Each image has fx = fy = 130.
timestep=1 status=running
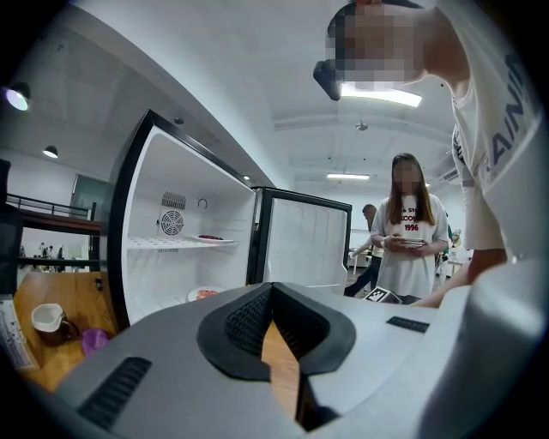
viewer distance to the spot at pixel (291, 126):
255 cm.
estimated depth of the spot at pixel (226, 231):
50 cm.
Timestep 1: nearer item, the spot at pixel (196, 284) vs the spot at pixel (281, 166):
The spot at pixel (196, 284).
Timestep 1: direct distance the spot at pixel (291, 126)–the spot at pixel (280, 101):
62 cm.
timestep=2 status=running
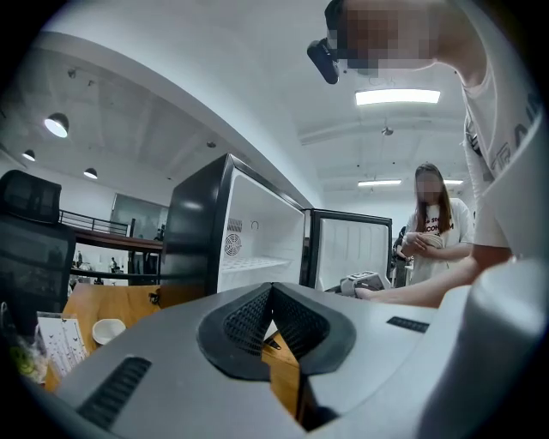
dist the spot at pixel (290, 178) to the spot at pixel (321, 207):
243 cm.
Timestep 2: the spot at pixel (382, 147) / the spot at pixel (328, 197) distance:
260 cm.
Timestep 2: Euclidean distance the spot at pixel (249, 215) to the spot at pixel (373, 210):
489 cm.
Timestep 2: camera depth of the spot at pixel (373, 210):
383 cm.
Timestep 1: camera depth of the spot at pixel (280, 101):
204 cm.
